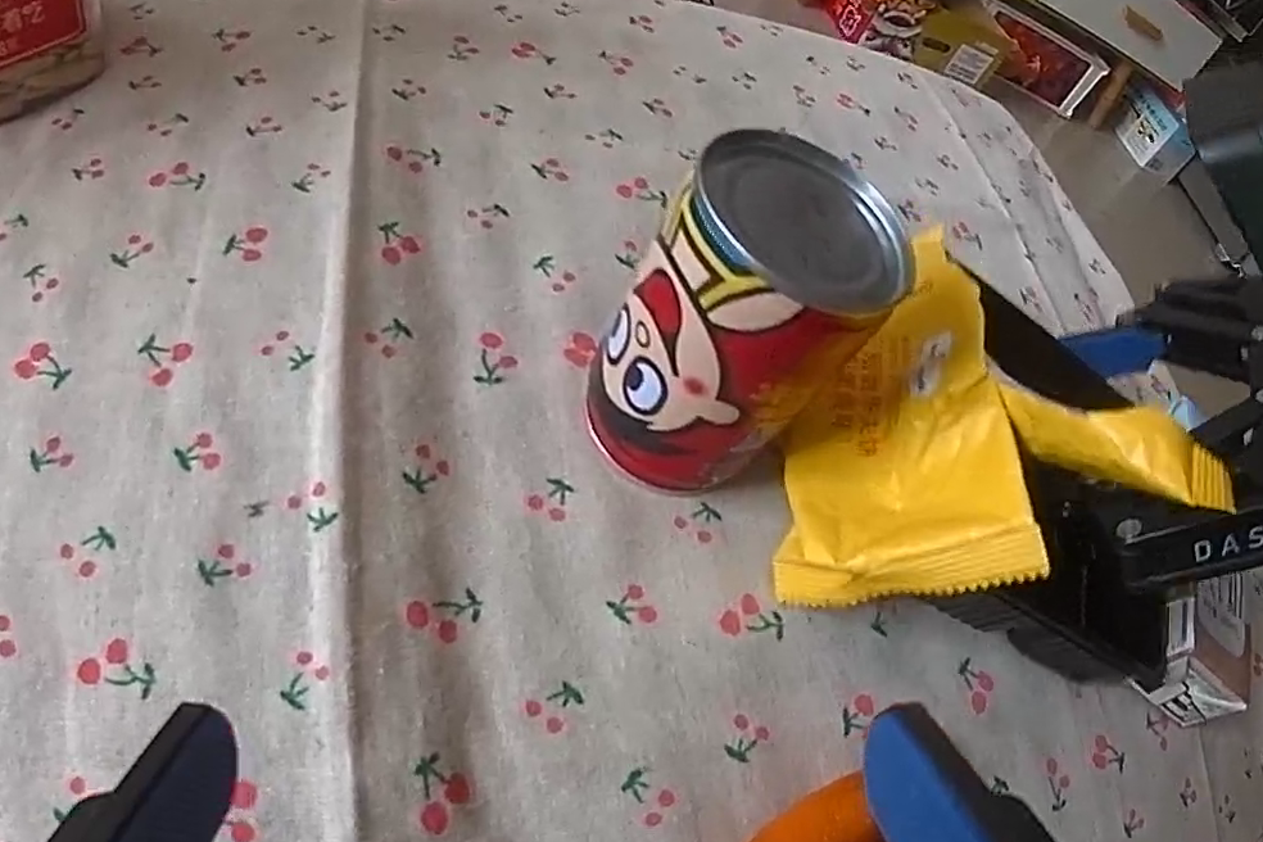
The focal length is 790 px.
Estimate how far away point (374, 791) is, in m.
0.16
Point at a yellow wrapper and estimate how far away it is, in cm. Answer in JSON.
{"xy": [904, 467], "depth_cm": 17.9}
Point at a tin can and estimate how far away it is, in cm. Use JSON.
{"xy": [775, 265], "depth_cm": 13.9}
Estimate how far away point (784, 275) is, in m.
0.14
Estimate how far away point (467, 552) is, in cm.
18.8
